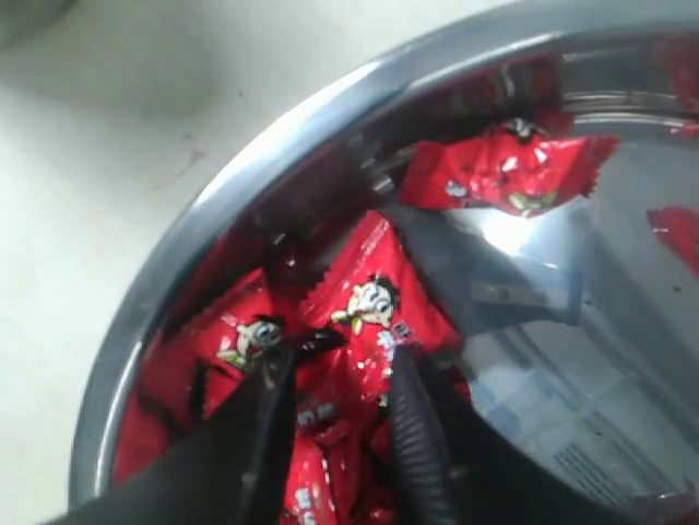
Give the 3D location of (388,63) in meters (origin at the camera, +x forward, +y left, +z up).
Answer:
(0.087, -0.006, 0.029)

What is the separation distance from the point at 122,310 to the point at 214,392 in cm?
3.5

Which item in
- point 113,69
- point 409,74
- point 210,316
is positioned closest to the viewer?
point 409,74

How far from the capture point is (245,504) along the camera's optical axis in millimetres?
63

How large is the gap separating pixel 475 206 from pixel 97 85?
3.71 inches

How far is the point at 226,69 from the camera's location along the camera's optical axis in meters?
0.128

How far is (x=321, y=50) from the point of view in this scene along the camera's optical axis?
126mm

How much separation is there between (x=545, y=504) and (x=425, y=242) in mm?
75

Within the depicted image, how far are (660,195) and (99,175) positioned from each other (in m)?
0.135

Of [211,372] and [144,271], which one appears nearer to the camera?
[144,271]

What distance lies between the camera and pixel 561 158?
0.107 m

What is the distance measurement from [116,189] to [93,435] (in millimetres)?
61

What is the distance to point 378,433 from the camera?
0.411ft

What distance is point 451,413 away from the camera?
0.087 meters

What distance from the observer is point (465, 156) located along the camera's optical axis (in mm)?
109

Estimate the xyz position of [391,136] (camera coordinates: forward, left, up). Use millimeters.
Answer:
(102, -8, 20)

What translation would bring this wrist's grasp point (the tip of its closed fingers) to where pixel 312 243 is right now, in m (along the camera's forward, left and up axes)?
(0.004, 0.008, 0.031)

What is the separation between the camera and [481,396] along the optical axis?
14.0cm

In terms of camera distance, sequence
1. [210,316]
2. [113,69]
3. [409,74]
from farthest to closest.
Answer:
[113,69]
[210,316]
[409,74]

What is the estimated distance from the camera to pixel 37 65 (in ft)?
0.430

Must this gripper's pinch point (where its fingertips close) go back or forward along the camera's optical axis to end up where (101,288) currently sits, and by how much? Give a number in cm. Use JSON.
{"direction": "forward", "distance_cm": 2.2}

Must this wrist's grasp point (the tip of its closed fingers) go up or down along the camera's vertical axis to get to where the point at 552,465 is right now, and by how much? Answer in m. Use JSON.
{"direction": "down", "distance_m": 0.027}

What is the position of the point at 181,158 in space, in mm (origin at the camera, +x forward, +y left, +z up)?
(133, 41, 20)

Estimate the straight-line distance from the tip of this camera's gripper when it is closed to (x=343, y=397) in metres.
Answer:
0.005

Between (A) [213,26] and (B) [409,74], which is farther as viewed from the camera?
(A) [213,26]
